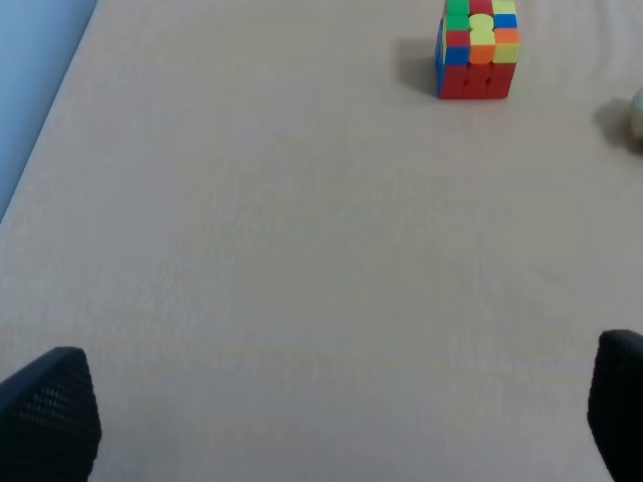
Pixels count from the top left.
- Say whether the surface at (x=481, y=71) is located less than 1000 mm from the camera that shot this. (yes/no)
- yes
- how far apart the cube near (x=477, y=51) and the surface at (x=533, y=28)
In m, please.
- Around 0.113 m.
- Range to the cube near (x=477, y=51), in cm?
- Around 46.1 cm.
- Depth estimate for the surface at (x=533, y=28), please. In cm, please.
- It's about 53.9 cm away.
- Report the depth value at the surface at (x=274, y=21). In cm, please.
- It's about 55.8 cm away.
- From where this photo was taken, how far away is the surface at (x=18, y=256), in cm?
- Looks like 43.1 cm.
